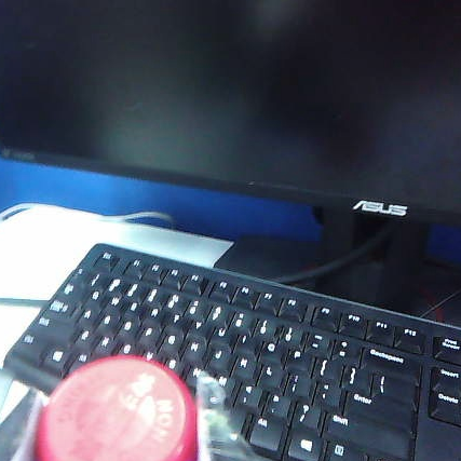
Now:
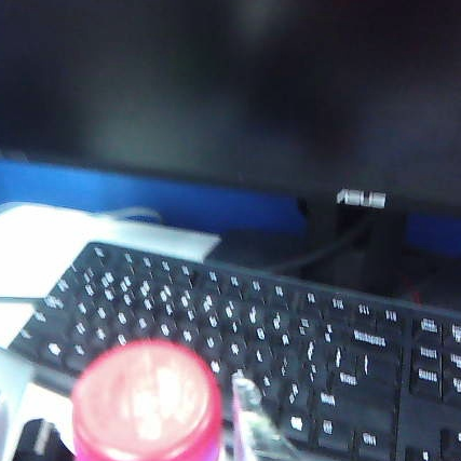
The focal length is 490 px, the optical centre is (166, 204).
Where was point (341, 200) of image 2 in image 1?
[359, 206]
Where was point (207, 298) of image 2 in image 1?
[217, 307]
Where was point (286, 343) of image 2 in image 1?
[297, 357]
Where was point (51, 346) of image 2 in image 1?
[54, 352]
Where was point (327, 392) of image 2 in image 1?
[340, 413]
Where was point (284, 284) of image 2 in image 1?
[298, 295]
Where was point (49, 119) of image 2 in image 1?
[57, 119]
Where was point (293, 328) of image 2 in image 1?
[305, 342]
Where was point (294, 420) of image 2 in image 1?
[304, 442]
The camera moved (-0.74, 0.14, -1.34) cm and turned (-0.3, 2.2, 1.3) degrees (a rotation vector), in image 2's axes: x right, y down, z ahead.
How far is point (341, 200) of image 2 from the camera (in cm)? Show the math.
Match in image 1: (359, 206)
Lens distortion: small
With the camera's turn undone = (359, 206) rotated by (0.3, -2.2, -1.3) degrees = (338, 199)
Disparity in x = 338 − 341 = -3 px, too small to triangulate
Estimated depth ≈ 33.6 cm
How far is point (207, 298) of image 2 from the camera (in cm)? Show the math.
Match in image 1: (217, 307)
Lens distortion: small
With the camera's turn undone = (217, 307) rotated by (0.3, -2.2, -1.3) degrees = (200, 303)
Disparity in x = 200 − 207 = -7 px, too small to triangulate
Estimated depth ≈ 39.2 cm
